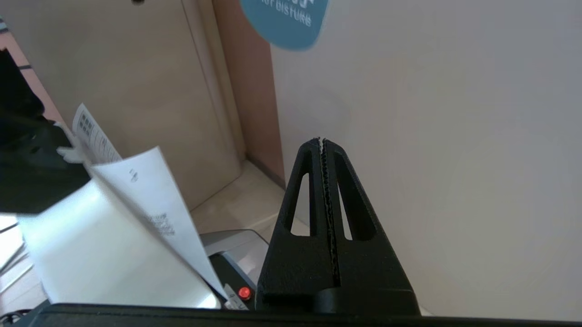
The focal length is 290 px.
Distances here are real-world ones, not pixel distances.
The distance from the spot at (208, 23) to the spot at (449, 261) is 0.869m.
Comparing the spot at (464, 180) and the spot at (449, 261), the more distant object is the spot at (449, 261).
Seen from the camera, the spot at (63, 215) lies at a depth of 0.223m.
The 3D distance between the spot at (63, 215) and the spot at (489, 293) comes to 0.762m.
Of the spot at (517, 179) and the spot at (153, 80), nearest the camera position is the spot at (517, 179).
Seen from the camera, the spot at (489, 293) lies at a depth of 0.627m.
